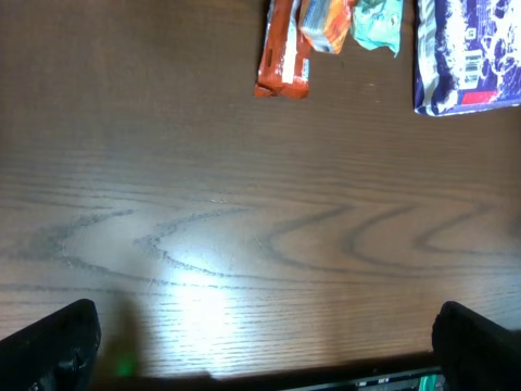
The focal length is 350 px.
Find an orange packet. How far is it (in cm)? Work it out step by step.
Location: (284, 65)
Opposite edges: (265, 47), (309, 50)
Span in the image = √((309 − 265)² + (50 − 47)²) = 44 px
Actual span ≈ 3.9 cm
Distance from the camera = focal length × actual span ÷ span in the image = 350 × 3.9 ÷ 44 = 31.0 cm
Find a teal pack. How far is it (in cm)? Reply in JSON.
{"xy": [376, 23], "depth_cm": 29.9}
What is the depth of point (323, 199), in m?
0.38
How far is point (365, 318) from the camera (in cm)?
42.6
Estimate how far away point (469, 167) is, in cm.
41.1
